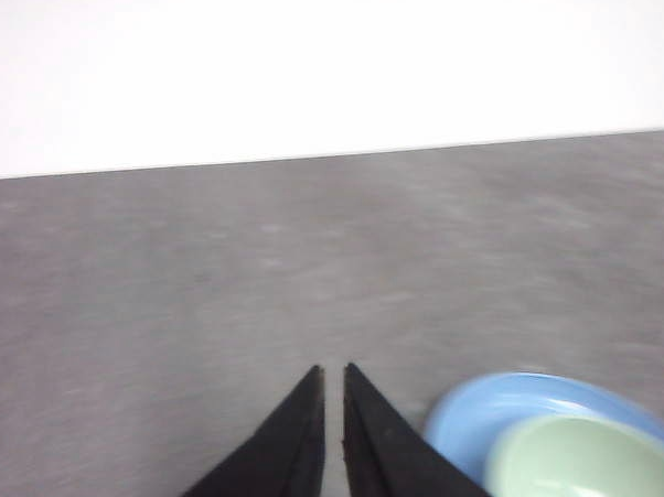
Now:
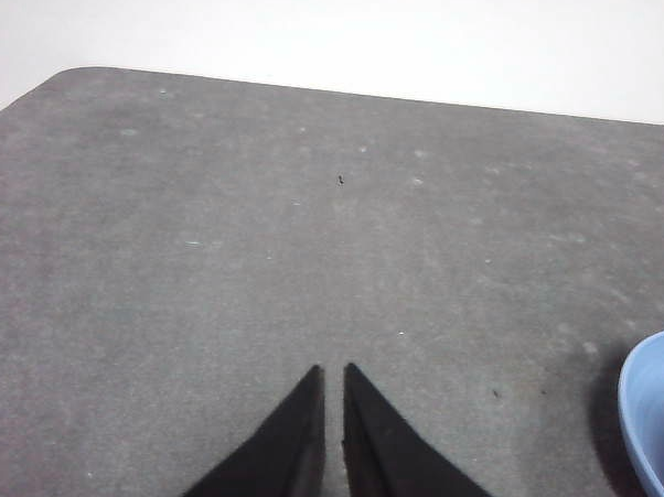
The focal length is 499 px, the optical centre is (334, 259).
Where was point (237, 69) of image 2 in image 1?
[84, 163]
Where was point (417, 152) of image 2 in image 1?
[267, 227]
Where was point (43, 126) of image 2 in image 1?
out of view
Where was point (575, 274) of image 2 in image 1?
[402, 332]
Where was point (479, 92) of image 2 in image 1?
[316, 145]
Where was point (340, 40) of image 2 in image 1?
[180, 122]
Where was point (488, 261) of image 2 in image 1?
[335, 337]
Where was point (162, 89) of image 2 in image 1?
[10, 203]
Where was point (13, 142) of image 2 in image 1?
out of view
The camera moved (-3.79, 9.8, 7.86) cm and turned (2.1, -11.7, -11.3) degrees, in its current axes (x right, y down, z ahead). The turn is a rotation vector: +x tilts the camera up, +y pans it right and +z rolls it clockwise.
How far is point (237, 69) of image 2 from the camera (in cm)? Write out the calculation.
In image 1: (84, 163)
Lens distortion: small
With the camera's turn undone = (84, 163) rotated by (-2.1, 11.7, 11.3) degrees = (221, 154)
Parallax in y = 154 - 69 = 85 px
Pixels from centre = 154 - 259 = -105 px
Depth = (focal length * move down - pixels from centre * move ahead) / parallax = (499 * 9.8 - (-105) * 7.86) / 85 = (4890.2 - (-825.3)) / 85 = 5715.5 / 85 = 67.2 cm
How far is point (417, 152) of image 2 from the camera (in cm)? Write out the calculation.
In image 1: (267, 227)
Lens distortion: small
With the camera's turn undone = (267, 227) rotated by (-2.1, 11.7, 11.3) degrees = (374, 243)
Parallax in y = 243 - 152 = 91 px
Pixels from centre = 243 - 259 = -16 px
Depth = (focal length * move down - pixels from centre * move ahead) / parallax = (499 * 9.8 - (-16) * 7.86) / 91 = (4890.2 - (-125.76)) / 91 = 5015.96 / 91 = 55.1 cm
